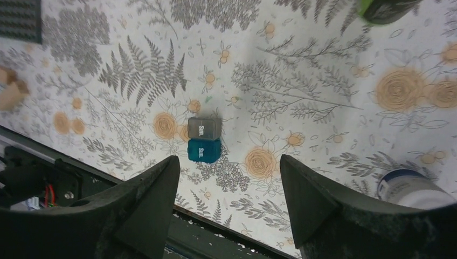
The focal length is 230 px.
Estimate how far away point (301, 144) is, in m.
0.281
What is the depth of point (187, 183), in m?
0.343
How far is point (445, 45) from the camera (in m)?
0.222
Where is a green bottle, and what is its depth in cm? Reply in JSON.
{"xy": [381, 12], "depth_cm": 19.9}
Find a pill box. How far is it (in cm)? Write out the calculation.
Location: (205, 128)
Endpoints: (188, 128), (221, 129)
Apparent size = sqrt((221 - 188)^2 + (129 - 128)^2) = 33 px
True size ≈ 4.2 cm
Depth = focal length * true size / apparent size = 230 * 4.2 / 33 = 29.3 cm
